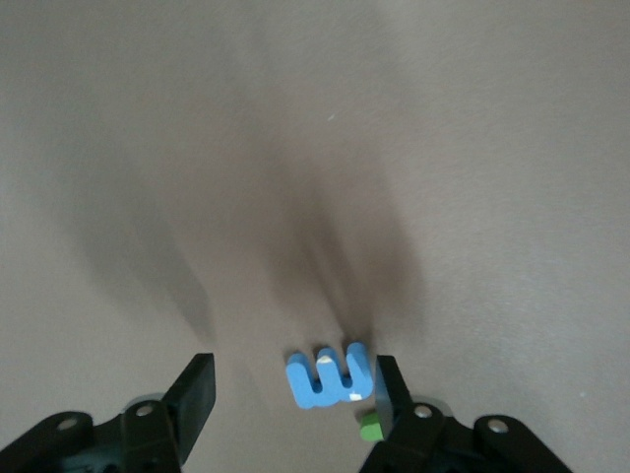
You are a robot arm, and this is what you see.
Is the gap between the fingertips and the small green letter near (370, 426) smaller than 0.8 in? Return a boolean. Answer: False
